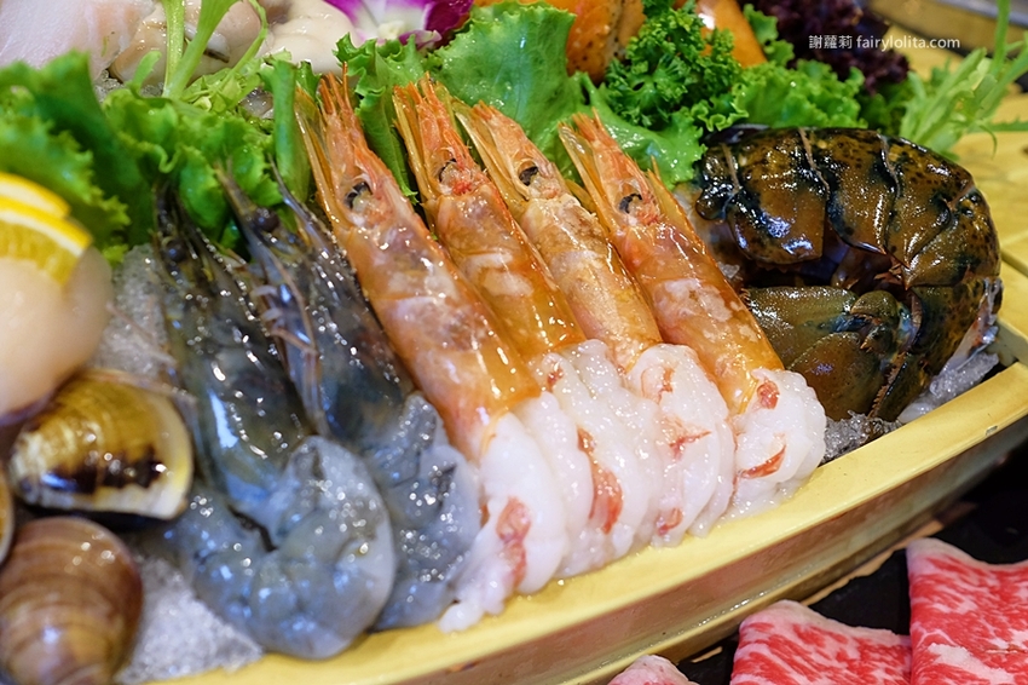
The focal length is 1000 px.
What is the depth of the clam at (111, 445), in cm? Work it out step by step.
Edge pixels: (10, 456), (193, 455)
Actual size: about 4.8 cm
Size in the image = sqrt((193 - 10)^2 + (456 - 455)^2) = 183 px
Depth = focal length * actual size / size in the image = 1000 * 4.8 / 183 = 26.2 cm
